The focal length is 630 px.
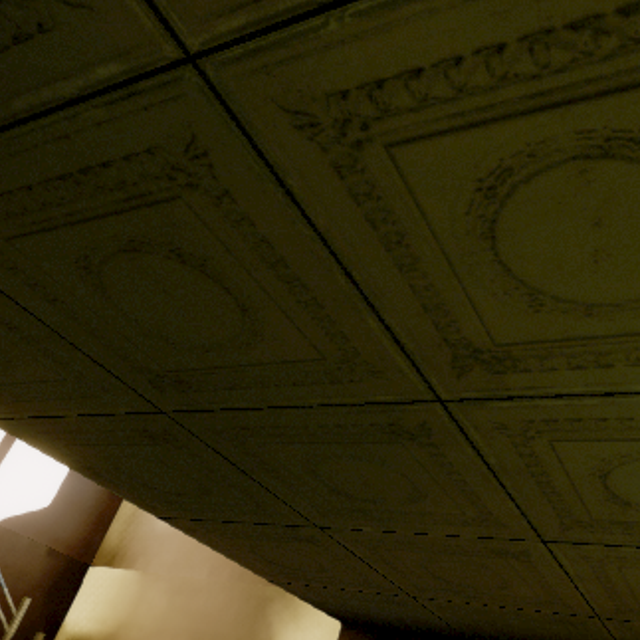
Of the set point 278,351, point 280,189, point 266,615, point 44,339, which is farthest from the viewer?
point 266,615

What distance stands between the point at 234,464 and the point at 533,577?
1.35m

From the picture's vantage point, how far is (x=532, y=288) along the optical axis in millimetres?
1167

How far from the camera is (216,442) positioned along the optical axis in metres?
2.29

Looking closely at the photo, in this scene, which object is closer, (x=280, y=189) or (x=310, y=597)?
(x=280, y=189)

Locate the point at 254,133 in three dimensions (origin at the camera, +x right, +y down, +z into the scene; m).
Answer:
(-0.10, -0.31, 1.08)

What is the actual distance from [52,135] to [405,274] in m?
0.69

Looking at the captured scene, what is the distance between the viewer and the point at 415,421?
1.74 m

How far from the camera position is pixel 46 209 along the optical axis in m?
1.43

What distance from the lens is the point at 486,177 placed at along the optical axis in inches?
39.1

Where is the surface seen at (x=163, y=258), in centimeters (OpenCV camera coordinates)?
(-33, -13, 146)

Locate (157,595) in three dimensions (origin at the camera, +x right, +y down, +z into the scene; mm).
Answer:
(-1340, 2358, 5712)

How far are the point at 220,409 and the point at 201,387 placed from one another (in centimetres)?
14

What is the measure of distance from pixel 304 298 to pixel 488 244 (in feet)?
1.52

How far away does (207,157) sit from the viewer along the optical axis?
1.16 meters

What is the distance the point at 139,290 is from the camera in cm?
159

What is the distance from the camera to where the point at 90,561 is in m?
6.37

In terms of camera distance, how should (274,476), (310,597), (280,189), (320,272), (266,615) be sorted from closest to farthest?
(280,189) → (320,272) → (274,476) → (310,597) → (266,615)

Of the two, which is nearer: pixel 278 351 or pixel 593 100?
pixel 593 100

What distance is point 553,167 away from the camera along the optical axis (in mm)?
934

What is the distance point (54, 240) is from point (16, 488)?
5.05 meters

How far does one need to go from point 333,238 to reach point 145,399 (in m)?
1.16

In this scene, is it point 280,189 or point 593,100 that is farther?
point 280,189
